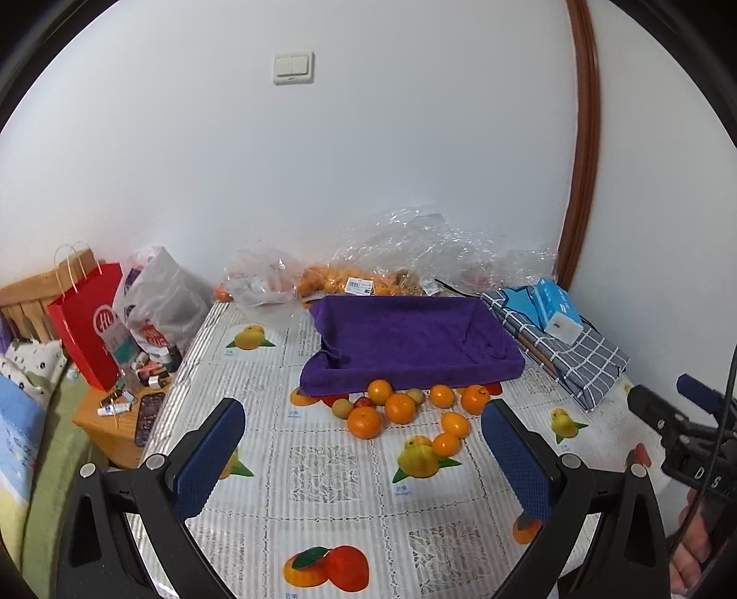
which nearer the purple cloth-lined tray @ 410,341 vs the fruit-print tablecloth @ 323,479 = fruit-print tablecloth
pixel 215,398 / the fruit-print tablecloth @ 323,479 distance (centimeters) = 19.9
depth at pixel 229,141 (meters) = 0.490
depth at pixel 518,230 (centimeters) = 68.5
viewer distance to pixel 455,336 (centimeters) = 50.0
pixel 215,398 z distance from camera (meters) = 0.359
